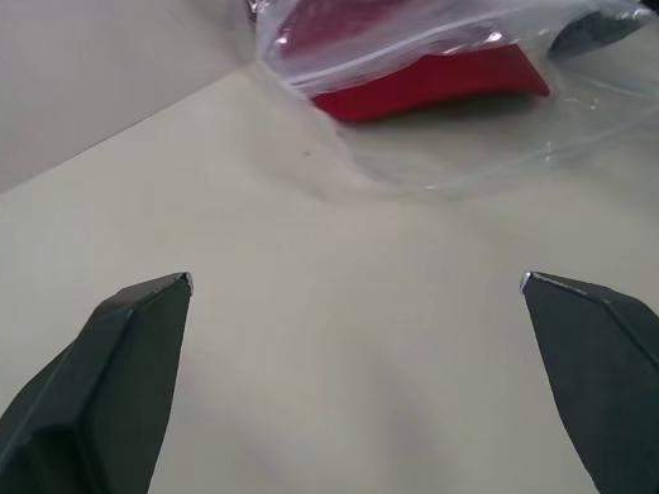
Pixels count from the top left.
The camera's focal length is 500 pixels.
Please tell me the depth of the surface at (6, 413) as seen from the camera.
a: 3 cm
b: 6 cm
b
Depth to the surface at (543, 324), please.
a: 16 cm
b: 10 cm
b
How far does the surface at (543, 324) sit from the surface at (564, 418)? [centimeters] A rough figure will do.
2 cm
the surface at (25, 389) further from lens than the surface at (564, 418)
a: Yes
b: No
b
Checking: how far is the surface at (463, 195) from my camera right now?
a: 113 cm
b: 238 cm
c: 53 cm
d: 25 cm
d
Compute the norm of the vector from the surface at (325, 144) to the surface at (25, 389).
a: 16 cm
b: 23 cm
b
